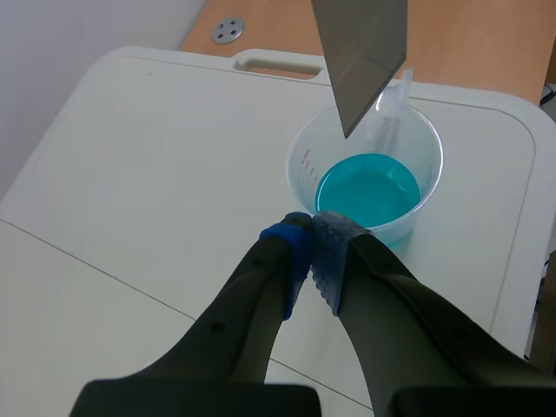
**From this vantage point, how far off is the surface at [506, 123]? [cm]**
Roughly 27.7 cm from the viewpoint.

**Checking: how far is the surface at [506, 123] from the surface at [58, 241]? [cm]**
Close to 45.0 cm.

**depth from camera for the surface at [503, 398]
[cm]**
That's 4.6 cm.

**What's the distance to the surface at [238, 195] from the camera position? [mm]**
Around 326 mm.

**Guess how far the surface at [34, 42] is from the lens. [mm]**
Estimated at 519 mm.

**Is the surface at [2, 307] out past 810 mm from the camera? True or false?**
false

